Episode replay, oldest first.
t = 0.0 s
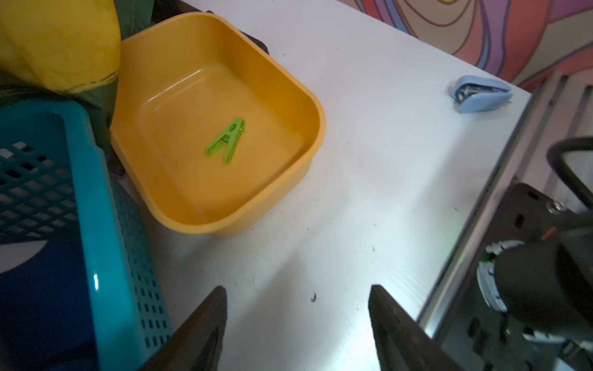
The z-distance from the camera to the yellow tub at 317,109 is 18.9 cm.
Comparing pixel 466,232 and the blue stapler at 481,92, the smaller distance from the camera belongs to pixel 466,232.
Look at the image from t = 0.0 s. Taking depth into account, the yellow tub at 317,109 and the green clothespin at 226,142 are 11.8 cm apart.
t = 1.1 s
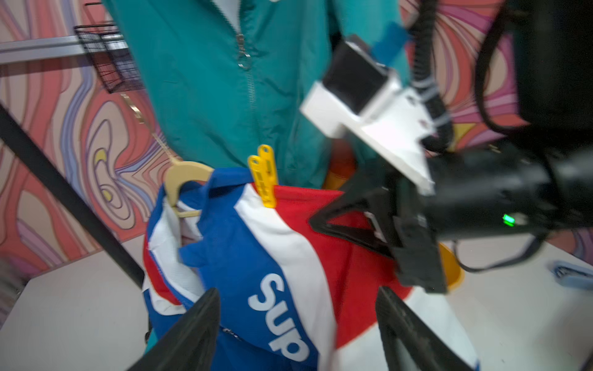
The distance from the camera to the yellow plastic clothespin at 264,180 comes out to 19.3 cm.
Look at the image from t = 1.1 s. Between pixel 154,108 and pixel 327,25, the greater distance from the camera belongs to pixel 154,108.
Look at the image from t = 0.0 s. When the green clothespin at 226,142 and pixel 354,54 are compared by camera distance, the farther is pixel 354,54.
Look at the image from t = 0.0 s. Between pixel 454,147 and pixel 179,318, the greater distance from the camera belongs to pixel 454,147.
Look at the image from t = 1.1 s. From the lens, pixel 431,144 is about 13.3 cm away.
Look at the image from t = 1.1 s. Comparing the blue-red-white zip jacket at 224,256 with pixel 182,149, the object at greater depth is pixel 182,149.
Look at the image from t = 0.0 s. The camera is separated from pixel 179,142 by 25.1 cm.
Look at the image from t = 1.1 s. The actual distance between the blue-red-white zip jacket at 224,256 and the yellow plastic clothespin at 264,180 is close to 9.3 cm.
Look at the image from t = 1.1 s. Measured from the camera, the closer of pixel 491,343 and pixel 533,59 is pixel 533,59.
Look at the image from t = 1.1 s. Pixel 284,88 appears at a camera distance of 32.3 cm.
